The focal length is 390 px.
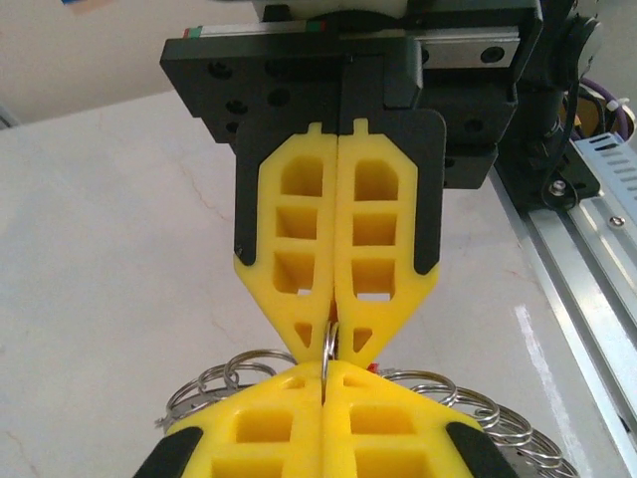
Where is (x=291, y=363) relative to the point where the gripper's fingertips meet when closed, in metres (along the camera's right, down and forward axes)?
(-0.023, 0.061, 0.206)

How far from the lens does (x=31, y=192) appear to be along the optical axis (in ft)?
1.710

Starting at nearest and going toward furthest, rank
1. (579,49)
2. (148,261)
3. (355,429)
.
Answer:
(355,429) < (579,49) < (148,261)

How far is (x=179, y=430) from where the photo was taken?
0.063m

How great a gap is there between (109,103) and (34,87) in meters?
0.119

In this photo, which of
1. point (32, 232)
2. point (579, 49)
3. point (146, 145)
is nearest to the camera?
point (579, 49)

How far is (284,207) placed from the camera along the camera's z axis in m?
0.100

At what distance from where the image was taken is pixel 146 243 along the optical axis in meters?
0.415

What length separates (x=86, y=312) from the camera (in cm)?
37.5

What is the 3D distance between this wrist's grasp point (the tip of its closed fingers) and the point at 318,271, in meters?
0.027

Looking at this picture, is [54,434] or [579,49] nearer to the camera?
[579,49]

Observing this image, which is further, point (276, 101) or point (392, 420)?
point (276, 101)

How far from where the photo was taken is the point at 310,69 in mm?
104

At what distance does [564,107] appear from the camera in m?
0.384

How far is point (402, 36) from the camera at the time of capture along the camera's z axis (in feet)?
0.329

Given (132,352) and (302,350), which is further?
(132,352)

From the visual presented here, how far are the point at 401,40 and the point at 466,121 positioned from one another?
0.039 m

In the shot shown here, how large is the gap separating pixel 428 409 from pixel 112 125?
0.642 m

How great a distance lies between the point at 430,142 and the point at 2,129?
2.817 feet

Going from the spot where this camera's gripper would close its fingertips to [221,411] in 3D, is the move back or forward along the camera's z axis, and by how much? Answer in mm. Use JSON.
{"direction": "back", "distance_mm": 25}

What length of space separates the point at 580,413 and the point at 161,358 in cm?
30.7

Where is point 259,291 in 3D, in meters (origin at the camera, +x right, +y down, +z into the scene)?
(-0.015, 0.013, 0.100)

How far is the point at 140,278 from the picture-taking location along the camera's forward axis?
387 mm

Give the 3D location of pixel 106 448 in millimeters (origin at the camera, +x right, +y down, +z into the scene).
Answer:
(-160, 157, 290)

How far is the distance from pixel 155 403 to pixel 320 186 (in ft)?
0.905

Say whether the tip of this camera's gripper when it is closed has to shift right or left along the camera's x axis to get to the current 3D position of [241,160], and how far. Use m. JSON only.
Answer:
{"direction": "left", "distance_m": 0.022}

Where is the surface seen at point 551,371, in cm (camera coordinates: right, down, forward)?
(15.5, 8.9, 25.8)
